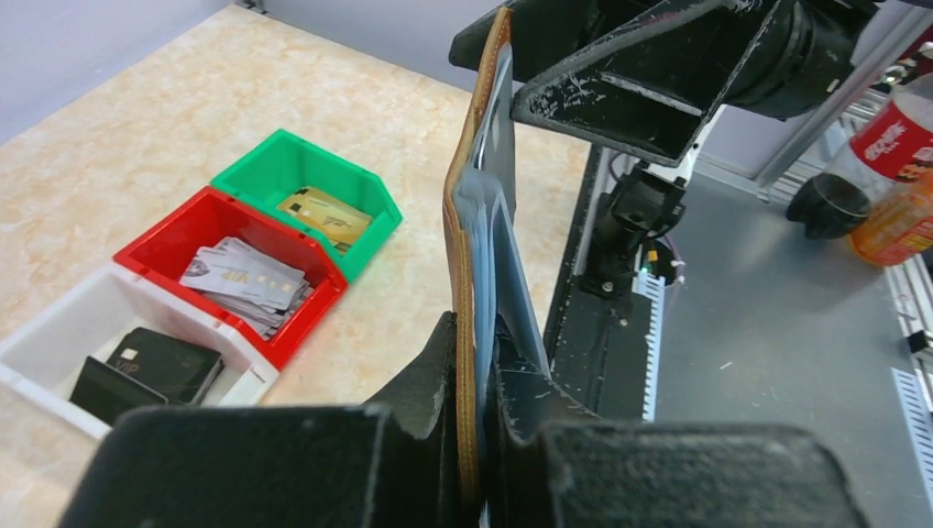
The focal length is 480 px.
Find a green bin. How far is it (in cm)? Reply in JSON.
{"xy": [286, 164], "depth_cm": 59.4}
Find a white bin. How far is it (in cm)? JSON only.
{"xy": [114, 303], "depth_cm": 44.4}
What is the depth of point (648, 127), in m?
0.197
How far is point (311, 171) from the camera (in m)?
0.600
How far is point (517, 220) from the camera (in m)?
0.684
